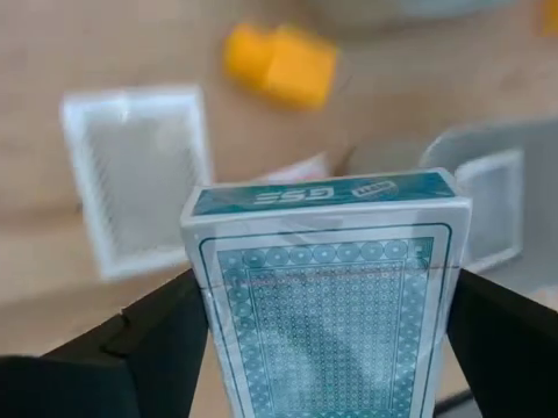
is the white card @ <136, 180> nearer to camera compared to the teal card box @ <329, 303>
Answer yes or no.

No.

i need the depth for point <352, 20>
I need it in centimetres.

23.5 centimetres.

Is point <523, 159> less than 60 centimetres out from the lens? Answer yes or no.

Yes.

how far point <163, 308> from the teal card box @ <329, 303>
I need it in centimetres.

3.8 centimetres.

